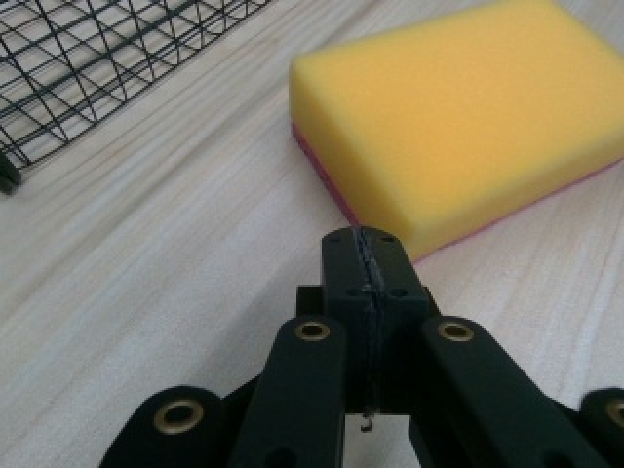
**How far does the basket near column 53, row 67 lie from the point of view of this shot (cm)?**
16.6 cm.

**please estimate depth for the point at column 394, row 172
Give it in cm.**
11.7 cm.

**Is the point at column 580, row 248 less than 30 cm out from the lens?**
Yes.

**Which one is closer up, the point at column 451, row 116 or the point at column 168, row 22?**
The point at column 451, row 116.

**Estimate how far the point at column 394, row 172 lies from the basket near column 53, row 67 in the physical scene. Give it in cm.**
14.2 cm.

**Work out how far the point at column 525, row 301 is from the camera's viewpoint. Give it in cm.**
13.3 cm.

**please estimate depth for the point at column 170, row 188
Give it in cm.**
14.5 cm.

